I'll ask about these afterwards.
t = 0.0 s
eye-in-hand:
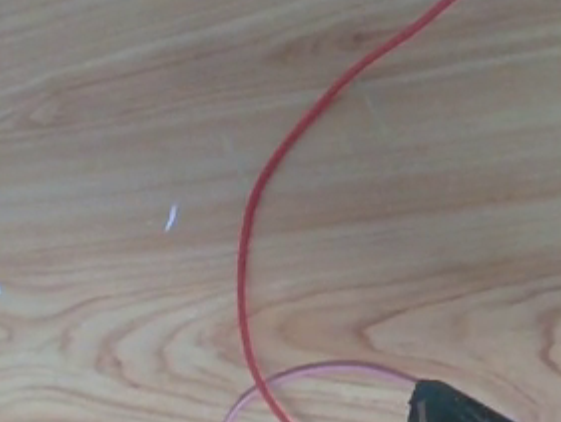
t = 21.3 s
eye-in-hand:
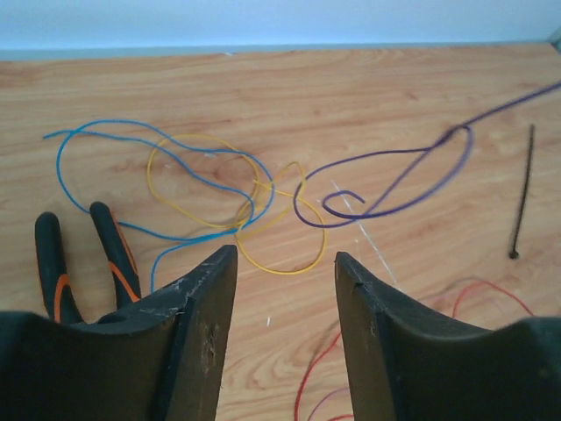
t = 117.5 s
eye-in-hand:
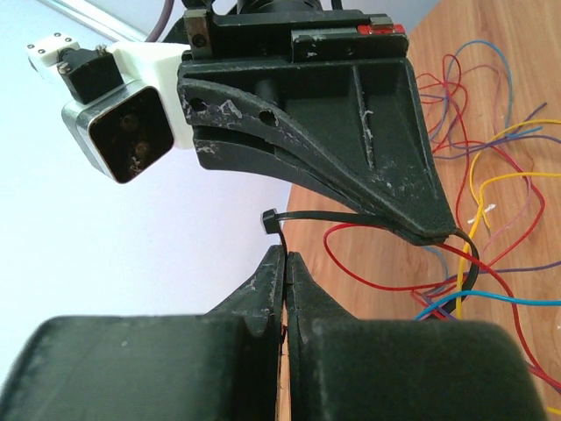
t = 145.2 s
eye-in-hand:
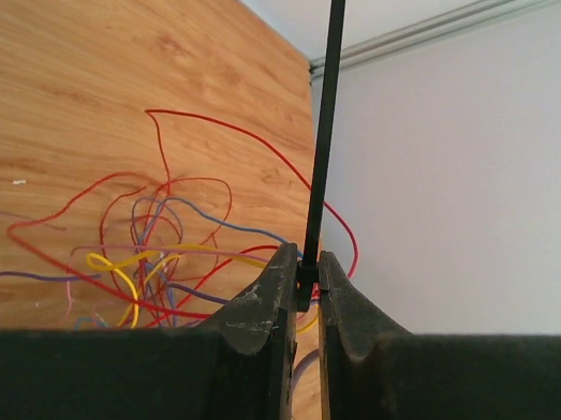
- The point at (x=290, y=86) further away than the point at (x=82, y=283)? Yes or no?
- Yes
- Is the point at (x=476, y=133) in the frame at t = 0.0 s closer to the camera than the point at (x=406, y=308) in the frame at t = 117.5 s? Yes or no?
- Yes
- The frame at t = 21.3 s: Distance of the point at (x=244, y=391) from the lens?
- 24.8 cm
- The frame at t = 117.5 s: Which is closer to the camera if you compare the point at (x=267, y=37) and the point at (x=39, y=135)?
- The point at (x=267, y=37)
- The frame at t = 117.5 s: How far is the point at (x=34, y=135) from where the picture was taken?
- 55.5 cm
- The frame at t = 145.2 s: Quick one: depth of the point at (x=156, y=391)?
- 3.2 cm
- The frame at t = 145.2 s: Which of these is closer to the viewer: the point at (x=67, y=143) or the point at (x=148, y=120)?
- The point at (x=67, y=143)
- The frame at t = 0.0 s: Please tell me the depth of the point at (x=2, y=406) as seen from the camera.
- 22.9 cm
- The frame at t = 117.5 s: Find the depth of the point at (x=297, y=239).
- 59.8 cm
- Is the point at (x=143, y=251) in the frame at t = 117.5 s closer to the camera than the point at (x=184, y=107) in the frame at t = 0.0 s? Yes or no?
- No
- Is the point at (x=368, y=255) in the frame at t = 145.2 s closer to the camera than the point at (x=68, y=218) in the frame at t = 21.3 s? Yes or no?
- No
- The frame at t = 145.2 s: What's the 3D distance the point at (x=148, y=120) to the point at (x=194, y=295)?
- 20.1 cm
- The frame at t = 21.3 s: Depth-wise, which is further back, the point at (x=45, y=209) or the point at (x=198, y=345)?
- The point at (x=45, y=209)
